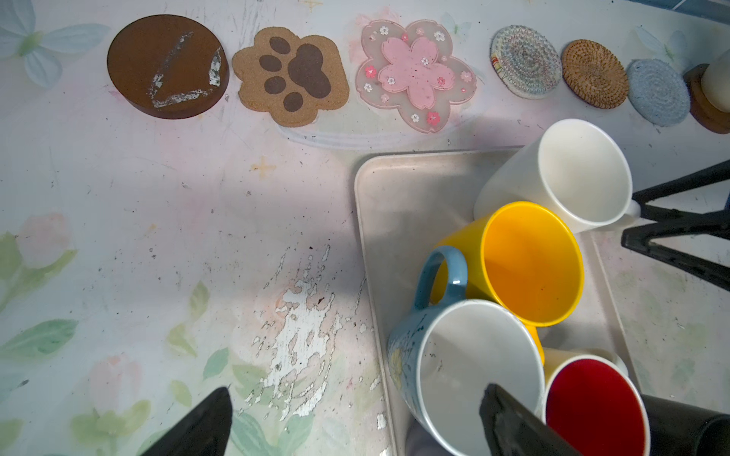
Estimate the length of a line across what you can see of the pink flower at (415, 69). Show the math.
Physical size ≈ 9.5 cm
Edge pixels: (381, 49), (448, 89)
Size in pixels = √((448 − 381)² + (89 − 49)²) = 78 px
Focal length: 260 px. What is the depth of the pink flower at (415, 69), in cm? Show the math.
Distance from the camera = focal length × physical size / size in pixels = 260 × 9.5 / 78 = 31.7 cm
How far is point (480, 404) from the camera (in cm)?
9.3
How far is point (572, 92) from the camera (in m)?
0.36
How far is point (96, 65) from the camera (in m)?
0.25
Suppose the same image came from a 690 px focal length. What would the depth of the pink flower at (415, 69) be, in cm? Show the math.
Distance from the camera = focal length × physical size / size in pixels = 690 × 9.5 / 78 = 84.0 cm
